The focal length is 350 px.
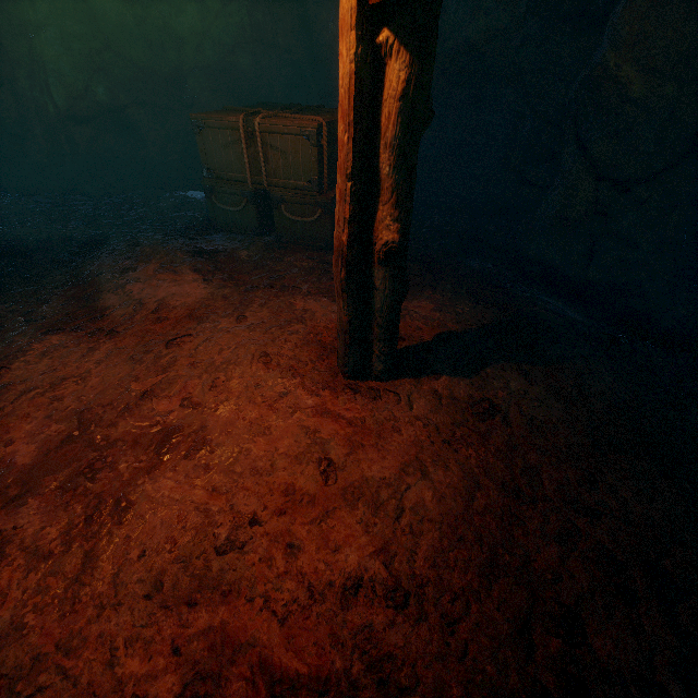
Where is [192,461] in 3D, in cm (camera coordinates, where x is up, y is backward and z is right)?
(-83, -256, -115)

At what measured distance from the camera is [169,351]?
3.52 m

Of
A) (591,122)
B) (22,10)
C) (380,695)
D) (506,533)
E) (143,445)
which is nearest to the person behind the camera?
(380,695)

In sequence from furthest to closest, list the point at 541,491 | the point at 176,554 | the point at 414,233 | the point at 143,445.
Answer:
the point at 414,233, the point at 143,445, the point at 541,491, the point at 176,554

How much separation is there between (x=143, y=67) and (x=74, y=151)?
7.90 feet

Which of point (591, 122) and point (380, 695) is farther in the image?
point (591, 122)

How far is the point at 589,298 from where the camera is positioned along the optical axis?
15.1ft

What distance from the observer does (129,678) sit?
5.48 feet

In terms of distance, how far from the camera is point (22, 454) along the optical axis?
8.42ft

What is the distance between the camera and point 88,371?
325 cm

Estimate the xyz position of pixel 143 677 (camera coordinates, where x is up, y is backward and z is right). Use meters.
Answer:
(-1.58, -1.68, -0.99)

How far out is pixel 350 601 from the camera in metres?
1.93

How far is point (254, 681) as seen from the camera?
1.67 m

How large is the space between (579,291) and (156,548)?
17.7 ft

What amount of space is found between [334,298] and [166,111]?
7147mm

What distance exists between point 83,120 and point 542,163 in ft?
30.5

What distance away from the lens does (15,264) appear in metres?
4.99

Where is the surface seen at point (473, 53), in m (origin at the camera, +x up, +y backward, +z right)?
(5.05, -5.98, 2.14)

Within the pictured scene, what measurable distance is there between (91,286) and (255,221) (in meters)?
2.52

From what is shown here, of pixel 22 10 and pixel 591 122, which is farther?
pixel 22 10

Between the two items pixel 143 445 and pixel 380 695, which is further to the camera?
pixel 143 445

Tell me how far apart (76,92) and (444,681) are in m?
10.6

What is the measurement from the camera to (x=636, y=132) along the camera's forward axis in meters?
4.13
